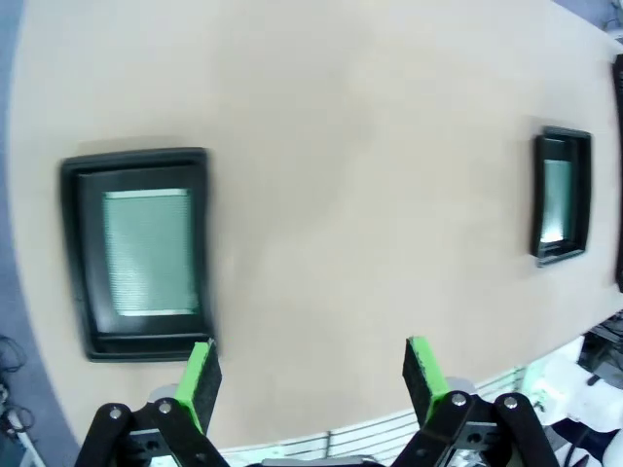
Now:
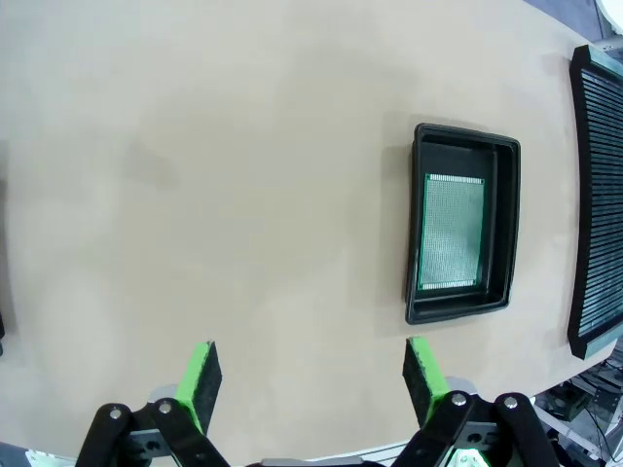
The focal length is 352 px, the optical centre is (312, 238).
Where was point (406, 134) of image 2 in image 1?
[530, 131]
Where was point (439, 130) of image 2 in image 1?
[555, 130]
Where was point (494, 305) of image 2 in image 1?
[577, 253]
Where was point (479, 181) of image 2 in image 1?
[568, 163]
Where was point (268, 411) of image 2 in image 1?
[447, 348]
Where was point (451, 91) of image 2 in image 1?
[550, 98]
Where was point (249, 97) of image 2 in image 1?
[443, 103]
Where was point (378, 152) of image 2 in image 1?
[516, 144]
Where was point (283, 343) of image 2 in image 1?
[463, 291]
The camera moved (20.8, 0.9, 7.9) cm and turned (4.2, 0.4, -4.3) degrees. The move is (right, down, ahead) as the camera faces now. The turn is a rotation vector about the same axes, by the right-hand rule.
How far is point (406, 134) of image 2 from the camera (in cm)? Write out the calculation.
Same point in image 1: (530, 131)
Lens distortion: too large to triangulate
Depth: about 32.7 cm
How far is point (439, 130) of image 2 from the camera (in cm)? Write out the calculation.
Same point in image 1: (555, 130)
Lens distortion: too large to triangulate
Depth: about 30.4 cm
